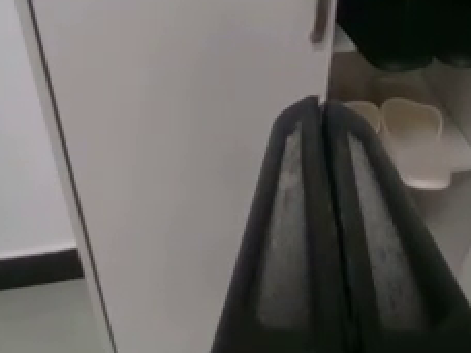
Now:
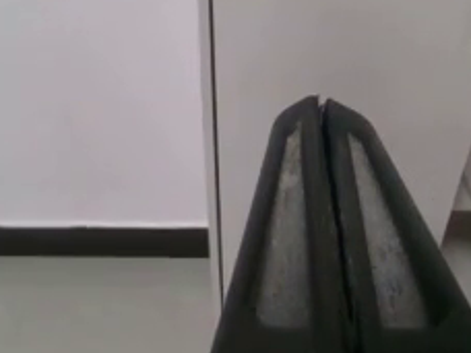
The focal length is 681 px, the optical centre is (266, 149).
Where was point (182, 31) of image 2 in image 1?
[28, 50]
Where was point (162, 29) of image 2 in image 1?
[5, 51]
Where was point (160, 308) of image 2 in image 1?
[50, 336]
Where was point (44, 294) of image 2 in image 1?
out of view
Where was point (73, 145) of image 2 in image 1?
out of view
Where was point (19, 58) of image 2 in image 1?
out of view
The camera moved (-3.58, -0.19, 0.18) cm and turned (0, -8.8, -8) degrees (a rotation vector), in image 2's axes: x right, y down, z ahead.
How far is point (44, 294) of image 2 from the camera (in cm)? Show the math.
In image 1: out of view, so can't triangulate
Depth ~ 106.1 cm
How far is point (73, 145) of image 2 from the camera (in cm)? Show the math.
In image 1: out of view, so can't triangulate
Depth ~ 96.1 cm
